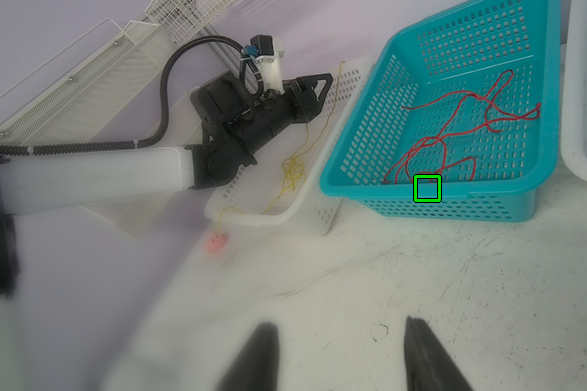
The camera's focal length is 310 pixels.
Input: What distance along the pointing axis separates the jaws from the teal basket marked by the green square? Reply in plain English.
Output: To be level with the teal basket marked by the green square, the gripper must still advance 19.3 cm.
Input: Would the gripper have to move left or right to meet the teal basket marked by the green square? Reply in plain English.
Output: In this image, the teal basket marked by the green square sits on the gripper's right.
